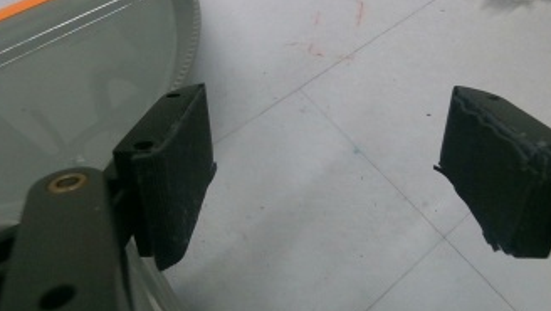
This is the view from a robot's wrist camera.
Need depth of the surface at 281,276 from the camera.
13.8 centimeters
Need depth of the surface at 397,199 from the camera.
14.8 centimeters
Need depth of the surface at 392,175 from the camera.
15.2 centimeters
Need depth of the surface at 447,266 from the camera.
13.5 centimeters
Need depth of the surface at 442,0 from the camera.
19.4 centimeters
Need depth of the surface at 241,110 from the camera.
17.3 centimeters
